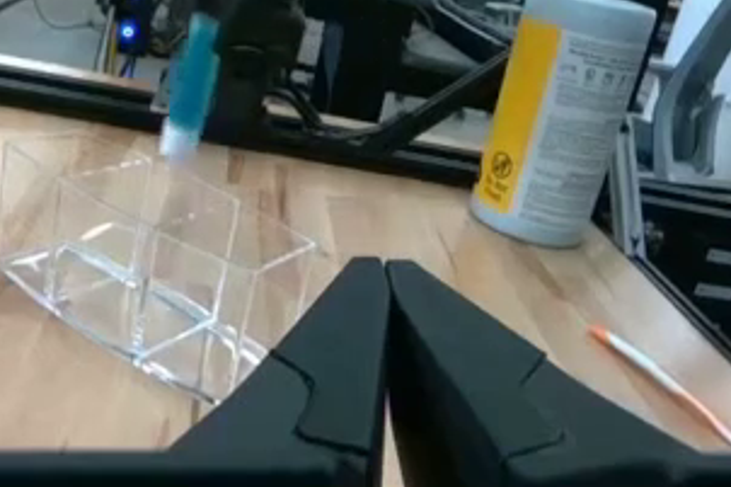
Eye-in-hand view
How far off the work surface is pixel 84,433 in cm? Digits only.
0.0

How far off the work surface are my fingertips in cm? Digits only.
16.9

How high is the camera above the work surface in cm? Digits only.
22.7

